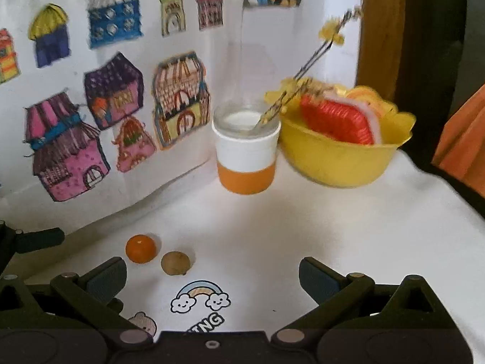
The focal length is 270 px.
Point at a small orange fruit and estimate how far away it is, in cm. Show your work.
Location: (141, 251)
Endpoints: (136, 235), (145, 263)
Span in pixels = sqrt((145 - 136)^2 + (263 - 235)^2) = 29 px
Actual span ≈ 3.1 cm
Distance from the camera = focal length * actual span / span in pixels = 270 * 3.1 / 29 = 28.9 cm
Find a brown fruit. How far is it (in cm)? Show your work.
Location: (176, 263)
Endpoints: (161, 263), (190, 263)
Span in pixels = 190 - 161 = 29 px
Actual span ≈ 3.0 cm
Distance from the camera = focal length * actual span / span in pixels = 270 * 3.0 / 29 = 27.9 cm
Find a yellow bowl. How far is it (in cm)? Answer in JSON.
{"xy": [333, 163], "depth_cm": 30.3}
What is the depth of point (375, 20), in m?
0.304
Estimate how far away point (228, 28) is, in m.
0.278
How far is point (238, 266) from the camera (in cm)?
27.7
